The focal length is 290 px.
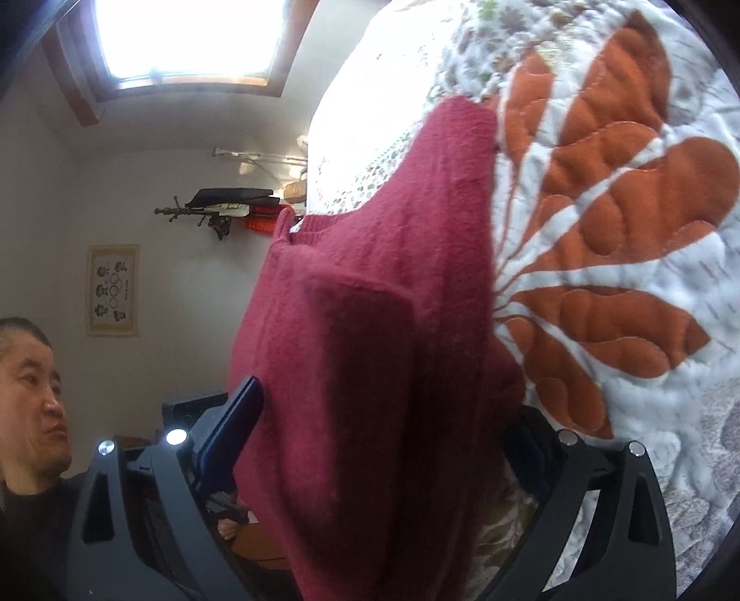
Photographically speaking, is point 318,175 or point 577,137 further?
point 318,175

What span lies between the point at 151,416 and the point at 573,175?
11.105 ft

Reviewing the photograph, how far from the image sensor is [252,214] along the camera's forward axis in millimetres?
2223

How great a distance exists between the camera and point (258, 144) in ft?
7.494

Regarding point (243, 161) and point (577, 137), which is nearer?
point (577, 137)

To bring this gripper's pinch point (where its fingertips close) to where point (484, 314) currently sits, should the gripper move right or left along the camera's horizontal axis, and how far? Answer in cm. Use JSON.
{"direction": "right", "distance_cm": 4.0}

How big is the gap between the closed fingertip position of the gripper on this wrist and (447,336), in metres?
0.048

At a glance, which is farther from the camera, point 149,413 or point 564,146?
point 149,413

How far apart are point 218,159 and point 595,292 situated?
3026 mm

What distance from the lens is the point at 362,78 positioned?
28.98 inches

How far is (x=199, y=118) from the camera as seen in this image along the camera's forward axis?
66.59 inches

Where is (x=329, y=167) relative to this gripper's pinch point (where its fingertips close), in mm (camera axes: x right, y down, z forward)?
(-177, -574, 895)

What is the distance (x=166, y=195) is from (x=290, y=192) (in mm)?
1277

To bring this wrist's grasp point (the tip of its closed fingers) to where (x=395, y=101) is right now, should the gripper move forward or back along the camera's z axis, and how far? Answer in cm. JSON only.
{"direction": "forward", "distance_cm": 42.2}

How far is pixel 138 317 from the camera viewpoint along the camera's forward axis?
2.028 meters

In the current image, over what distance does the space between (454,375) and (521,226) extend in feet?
0.223

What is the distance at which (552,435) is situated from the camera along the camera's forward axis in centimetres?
7.5

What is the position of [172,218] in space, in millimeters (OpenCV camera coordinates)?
(-1839, -775, 2031)

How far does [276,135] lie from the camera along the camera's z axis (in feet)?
7.182

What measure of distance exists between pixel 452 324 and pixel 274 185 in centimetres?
290.7

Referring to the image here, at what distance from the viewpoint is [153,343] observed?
6.961 feet

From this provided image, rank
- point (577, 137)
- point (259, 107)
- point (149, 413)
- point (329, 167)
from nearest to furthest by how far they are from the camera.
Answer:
1. point (577, 137)
2. point (329, 167)
3. point (259, 107)
4. point (149, 413)

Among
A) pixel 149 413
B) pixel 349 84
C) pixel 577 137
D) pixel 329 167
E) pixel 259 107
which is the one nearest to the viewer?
pixel 577 137

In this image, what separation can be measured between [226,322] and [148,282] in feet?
2.999

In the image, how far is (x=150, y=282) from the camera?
2.061 m

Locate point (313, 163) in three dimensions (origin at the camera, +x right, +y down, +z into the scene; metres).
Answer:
(-0.280, -0.654, 1.197)

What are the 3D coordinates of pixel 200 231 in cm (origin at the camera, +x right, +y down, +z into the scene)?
(-161.4, -66.4, 222.8)
